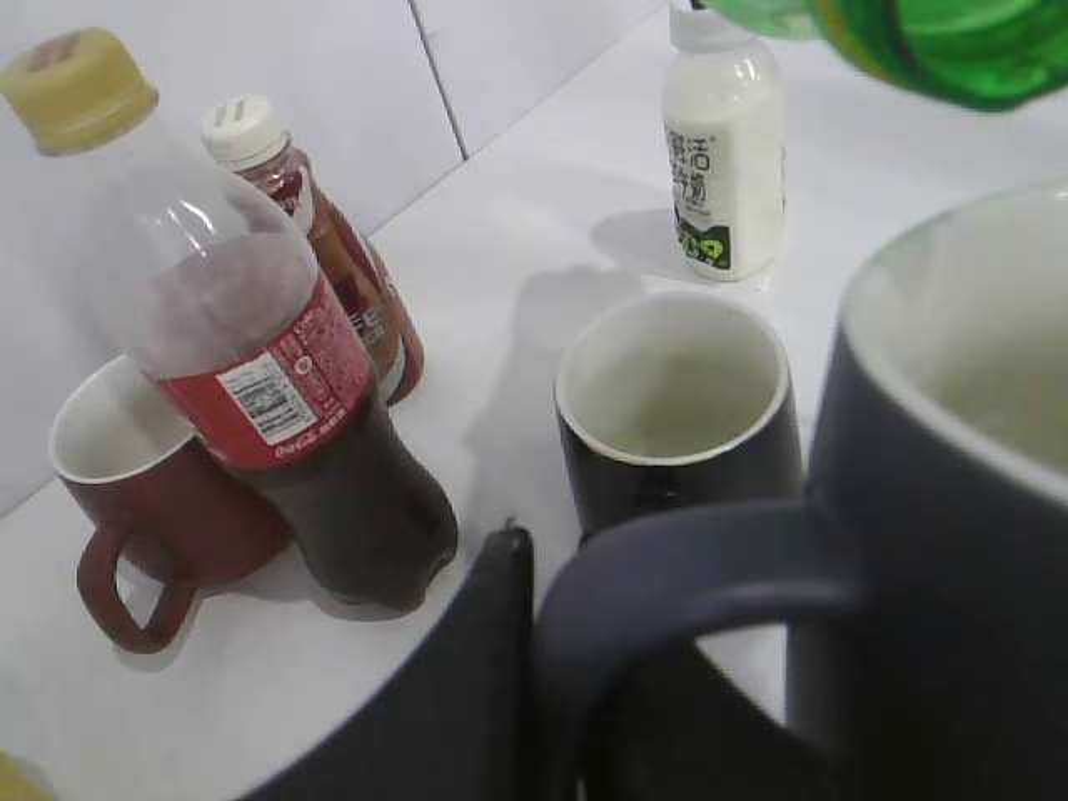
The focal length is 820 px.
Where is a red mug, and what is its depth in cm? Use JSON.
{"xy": [159, 501], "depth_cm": 32.2}
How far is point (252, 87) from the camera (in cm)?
45.6
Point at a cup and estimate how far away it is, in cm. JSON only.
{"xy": [952, 501], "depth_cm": 7.1}
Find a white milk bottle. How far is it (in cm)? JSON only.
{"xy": [721, 159], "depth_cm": 39.4}
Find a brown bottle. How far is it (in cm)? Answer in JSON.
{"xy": [334, 251], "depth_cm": 37.5}
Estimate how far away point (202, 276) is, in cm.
22.7
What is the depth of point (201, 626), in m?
0.359
